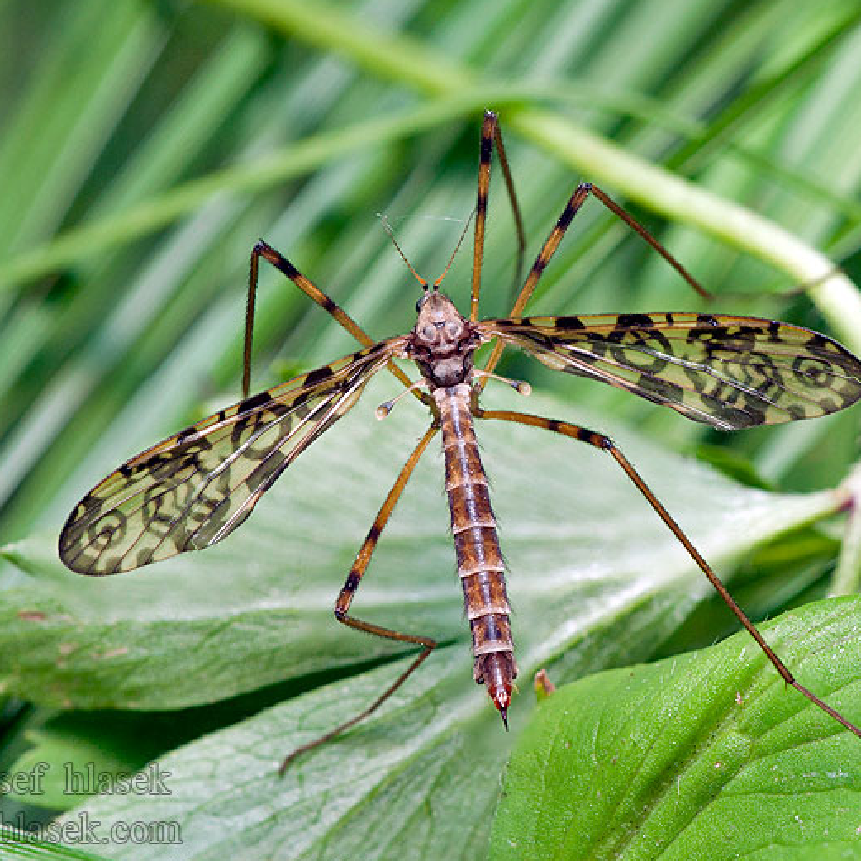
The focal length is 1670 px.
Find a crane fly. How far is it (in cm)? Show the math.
Pixel: (450, 389)
Endpoints: (73, 514), (860, 362)
Span in the image = √((860 − 73)² + (514 − 362)²) = 802 px
Physical span ≈ 2.2 cm
Depth = focal length × physical span / span in the image = 1670 × 2.2 / 802 = 4.6 cm
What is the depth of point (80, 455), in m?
0.054
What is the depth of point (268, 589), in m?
0.043
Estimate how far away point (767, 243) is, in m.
0.049
